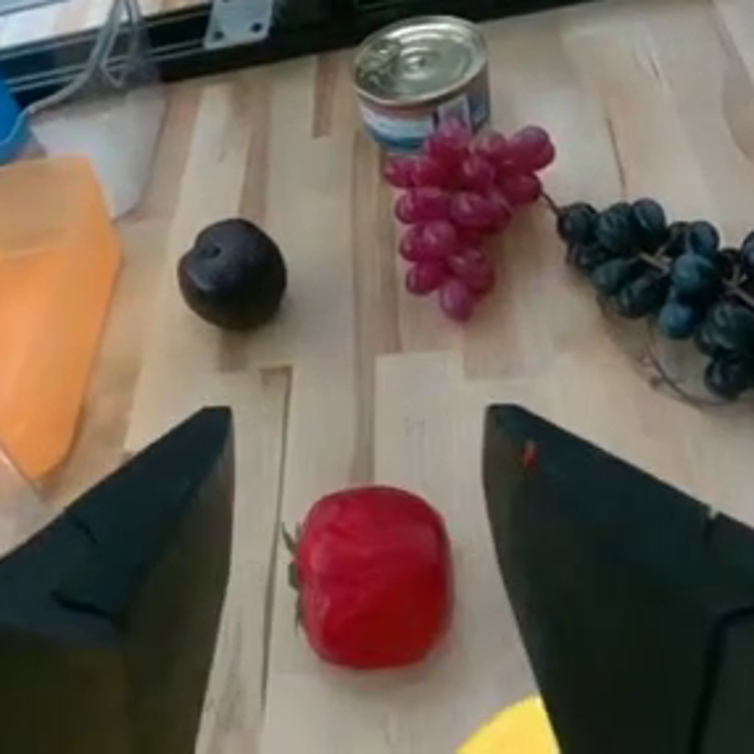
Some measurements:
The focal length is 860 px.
Question: If you nudge a selection box from the red fruit near (370, 554) to the dark fruit near (230, 270) on this image using arrow keys, do you press left or right?
Answer: left

Question: Splitting the image with a vertical line between the dark fruit near (230, 270) and the red fruit near (370, 554), is the dark fruit near (230, 270) in the right or left part?
Answer: left

